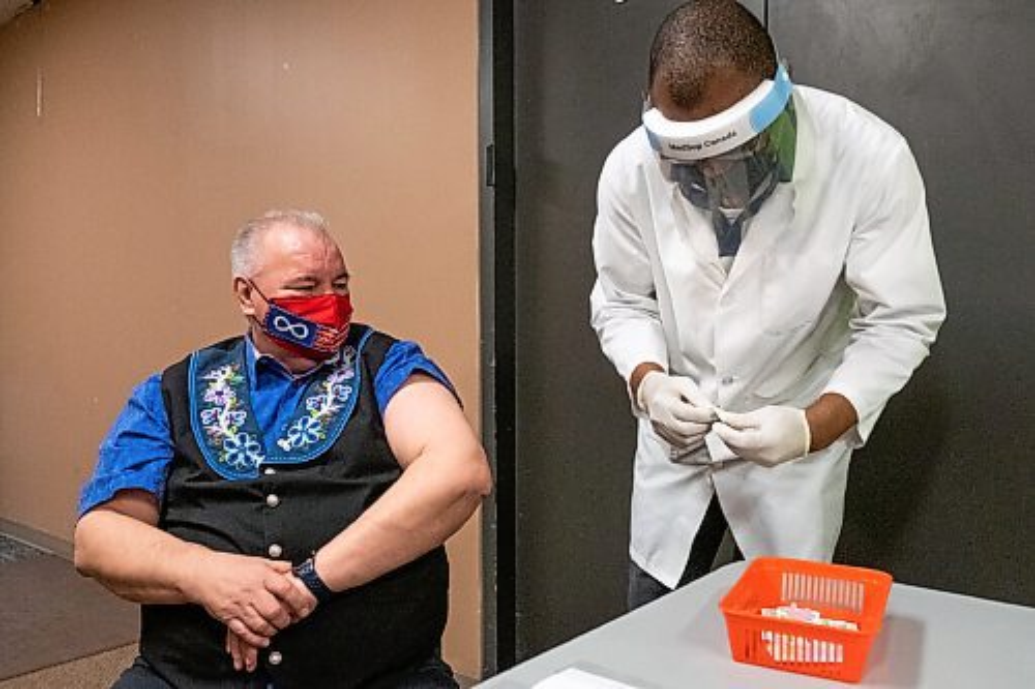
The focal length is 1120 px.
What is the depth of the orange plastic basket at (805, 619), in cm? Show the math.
Endpoints: (721, 601), (880, 629)
Actual size ≈ 16.2 cm
Size in the image = √((880 − 721)² + (629 − 601)²) = 161 px
Distance from the camera = focal length × actual size / size in the image = 1120 × 16.2 / 161 = 112.7 cm
